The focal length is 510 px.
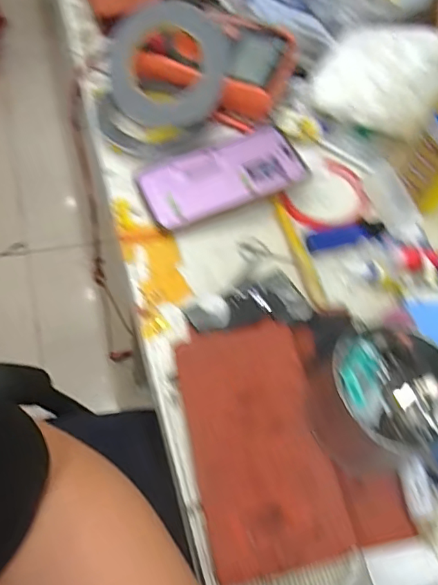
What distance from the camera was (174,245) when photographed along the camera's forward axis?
0.491 metres

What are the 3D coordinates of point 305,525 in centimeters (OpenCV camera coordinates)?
(5.9, 15.9, 33.9)

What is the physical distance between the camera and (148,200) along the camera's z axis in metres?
0.505

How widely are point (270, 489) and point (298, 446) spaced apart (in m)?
0.038

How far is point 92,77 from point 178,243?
254 millimetres

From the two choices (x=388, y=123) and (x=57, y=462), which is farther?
(x=388, y=123)

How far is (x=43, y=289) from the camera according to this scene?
4.401 ft

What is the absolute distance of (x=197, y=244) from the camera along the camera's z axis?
49.8 cm

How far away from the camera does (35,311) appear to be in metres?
1.302

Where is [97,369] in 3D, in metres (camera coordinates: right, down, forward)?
(-0.291, 0.186, 1.217)

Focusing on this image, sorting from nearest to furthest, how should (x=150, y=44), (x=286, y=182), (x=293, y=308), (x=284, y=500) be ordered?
(x=284, y=500) → (x=293, y=308) → (x=286, y=182) → (x=150, y=44)

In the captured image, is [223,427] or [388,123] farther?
[388,123]

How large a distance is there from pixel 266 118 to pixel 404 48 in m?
0.167

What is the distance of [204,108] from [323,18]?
22.8 cm

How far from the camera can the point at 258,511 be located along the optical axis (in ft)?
1.122

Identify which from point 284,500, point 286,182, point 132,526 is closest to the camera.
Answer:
point 132,526

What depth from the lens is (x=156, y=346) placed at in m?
0.433

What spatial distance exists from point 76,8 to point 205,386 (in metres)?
0.558

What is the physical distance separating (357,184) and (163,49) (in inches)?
9.97

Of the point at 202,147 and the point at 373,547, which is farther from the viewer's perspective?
the point at 202,147

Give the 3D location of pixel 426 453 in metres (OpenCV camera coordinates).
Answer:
(0.163, 0.127, 0.398)

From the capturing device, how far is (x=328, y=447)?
364 mm

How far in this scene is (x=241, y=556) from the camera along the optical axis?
326 millimetres
